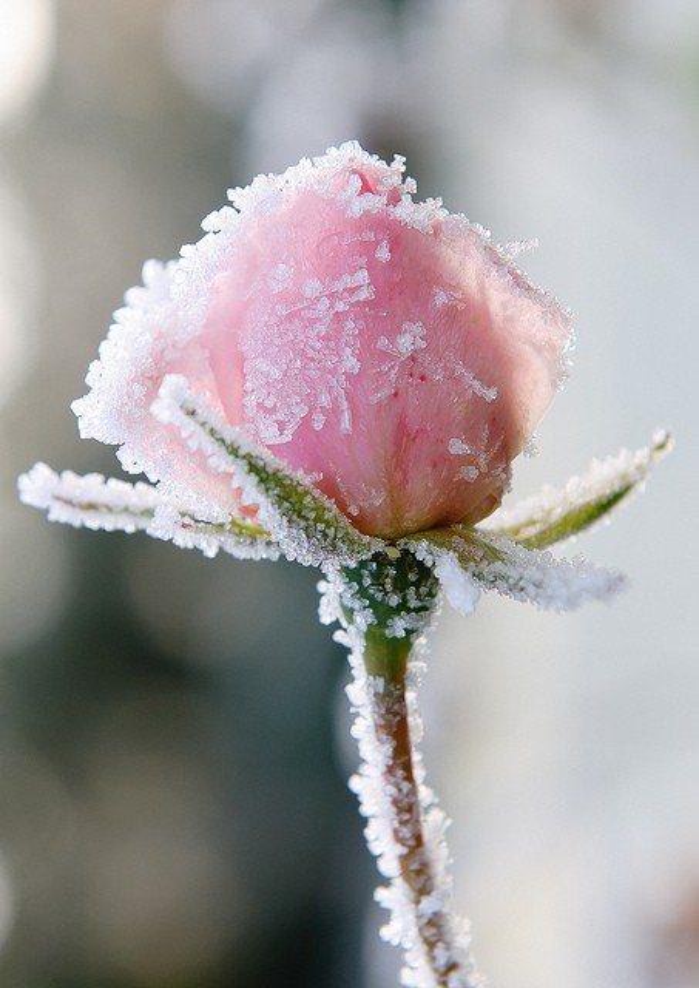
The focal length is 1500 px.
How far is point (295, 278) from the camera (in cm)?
10.4
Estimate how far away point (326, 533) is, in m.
0.104
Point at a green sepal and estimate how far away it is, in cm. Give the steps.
Pixel: (267, 485)
Endpoints: (162, 389), (357, 559)
Span in the image = sqrt((357 - 162)^2 + (559 - 389)^2) = 259 px
Real span: about 1.7 cm
Distance from the camera = focal length * real span / span in the image = 1500 * 1.7 / 259 = 9.8 cm
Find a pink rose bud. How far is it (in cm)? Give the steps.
Pixel: (338, 348)
Endpoints: (111, 329), (560, 366)
Span in the image = sqrt((560 - 111)^2 + (366 - 329)^2) = 451 px
Real span: about 3.2 cm
Distance from the camera = focal length * real span / span in the image = 1500 * 3.2 / 451 = 10.6 cm
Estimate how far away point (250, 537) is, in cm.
11.1
